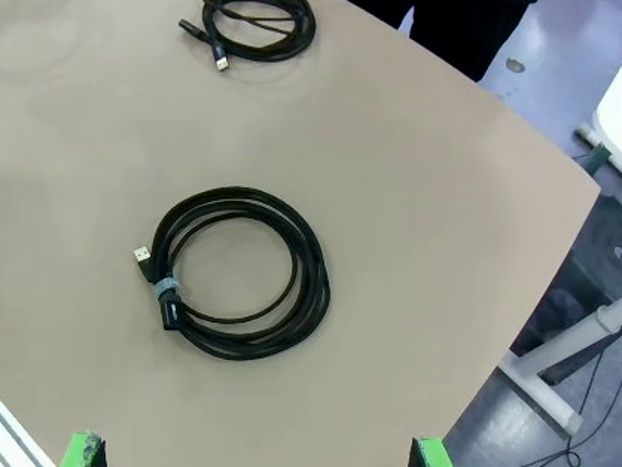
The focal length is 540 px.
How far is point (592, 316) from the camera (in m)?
0.958
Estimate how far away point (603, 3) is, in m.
1.961
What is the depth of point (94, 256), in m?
0.480
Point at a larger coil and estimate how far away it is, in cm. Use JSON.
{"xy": [238, 272], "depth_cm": 47.5}
